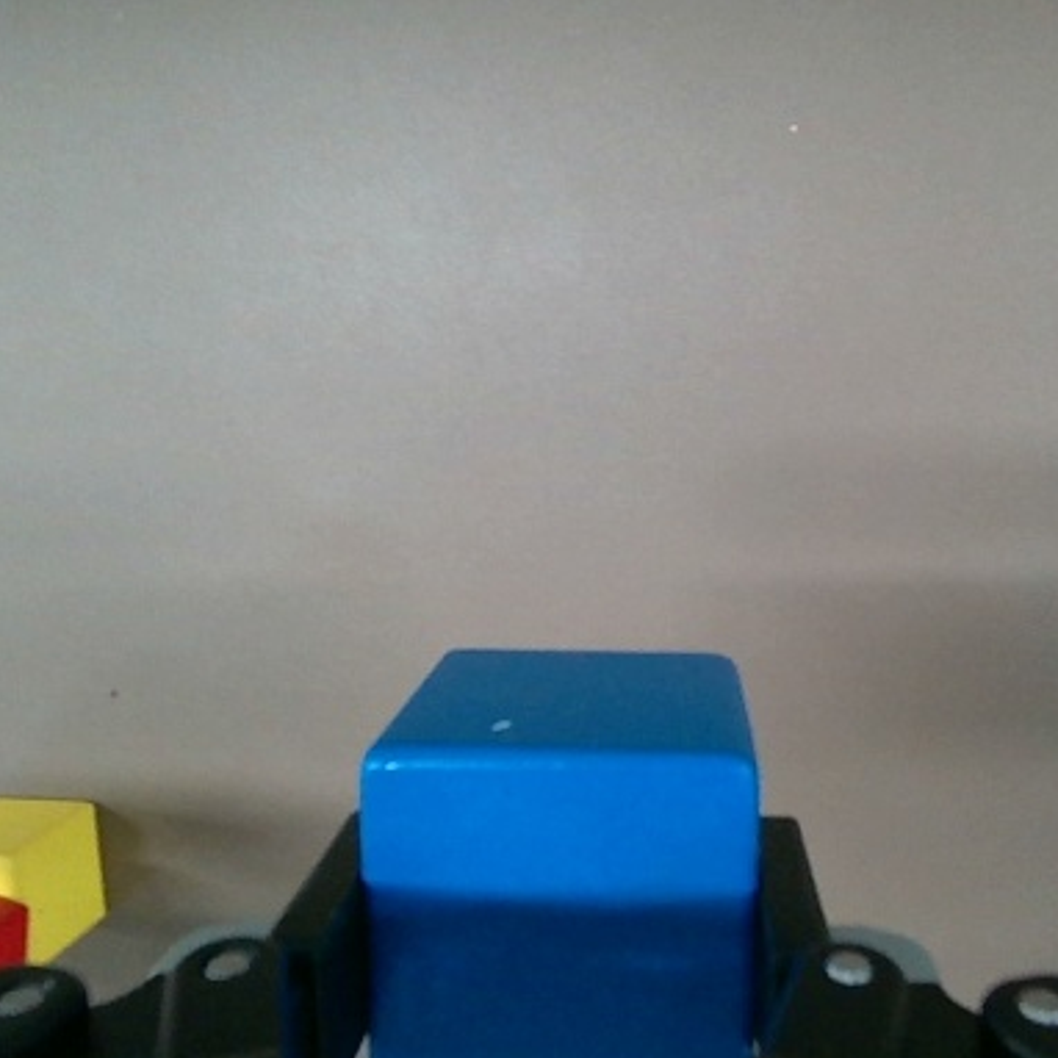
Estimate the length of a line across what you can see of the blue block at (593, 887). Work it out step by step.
Real span ≈ 4.8 cm
Opposite edges: (366, 887), (757, 887)
Span in pixels = 757 − 366 = 391 px
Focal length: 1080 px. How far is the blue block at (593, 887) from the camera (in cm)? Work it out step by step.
Distance = focal length × real span / span in pixels = 1080 × 4.8 / 391 = 13.3 cm
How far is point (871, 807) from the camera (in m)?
0.382
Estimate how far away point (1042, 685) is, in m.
0.367
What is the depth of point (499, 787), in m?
0.130
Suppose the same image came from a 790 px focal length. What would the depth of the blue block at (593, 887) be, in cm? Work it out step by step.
Distance = focal length × real span / span in pixels = 790 × 4.8 / 391 = 9.7 cm
